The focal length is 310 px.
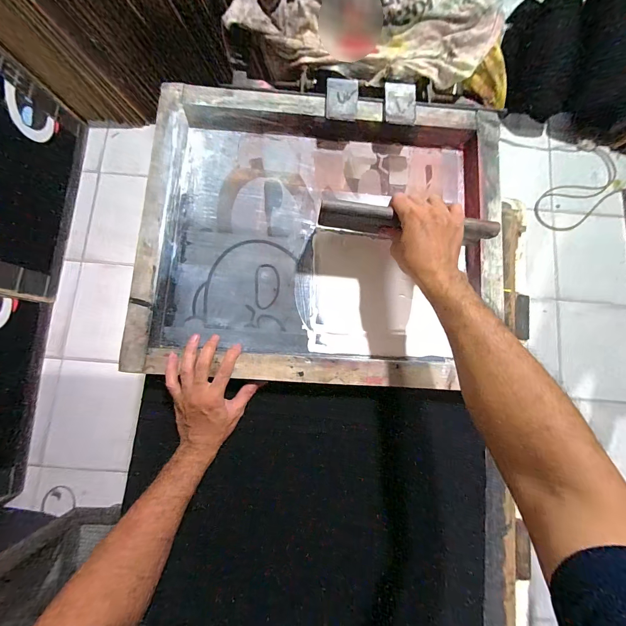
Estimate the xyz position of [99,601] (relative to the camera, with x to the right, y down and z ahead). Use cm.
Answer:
(-18.9, 25.5, 27.3)

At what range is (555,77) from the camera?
1.32 metres

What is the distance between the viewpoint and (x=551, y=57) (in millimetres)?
1317

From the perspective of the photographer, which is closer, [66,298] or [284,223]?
[284,223]

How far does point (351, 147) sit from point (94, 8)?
1.10 metres

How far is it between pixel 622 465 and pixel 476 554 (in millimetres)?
1279

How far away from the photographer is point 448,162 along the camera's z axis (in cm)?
55.9

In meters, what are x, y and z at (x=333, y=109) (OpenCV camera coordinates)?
(0.034, -0.334, 0.507)

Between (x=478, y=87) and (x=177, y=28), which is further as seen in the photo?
(x=177, y=28)

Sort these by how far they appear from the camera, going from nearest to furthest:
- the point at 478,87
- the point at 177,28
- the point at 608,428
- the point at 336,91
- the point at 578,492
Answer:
the point at 578,492
the point at 336,91
the point at 478,87
the point at 177,28
the point at 608,428

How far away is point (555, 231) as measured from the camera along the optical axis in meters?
1.36

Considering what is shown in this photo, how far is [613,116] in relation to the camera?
1344mm

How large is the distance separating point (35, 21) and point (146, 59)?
0.32m

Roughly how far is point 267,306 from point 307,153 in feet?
0.93

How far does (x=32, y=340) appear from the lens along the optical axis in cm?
123.0

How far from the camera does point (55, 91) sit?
1.19 meters

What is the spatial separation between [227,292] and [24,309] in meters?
1.17

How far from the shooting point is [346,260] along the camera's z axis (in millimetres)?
524

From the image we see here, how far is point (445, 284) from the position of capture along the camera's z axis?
35.4 centimetres

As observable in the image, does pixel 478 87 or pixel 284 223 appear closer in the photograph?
pixel 284 223

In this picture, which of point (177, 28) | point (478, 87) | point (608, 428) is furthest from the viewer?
point (608, 428)

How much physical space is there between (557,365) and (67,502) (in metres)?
2.00

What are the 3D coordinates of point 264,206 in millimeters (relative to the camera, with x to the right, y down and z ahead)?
(-85, -184, 536)
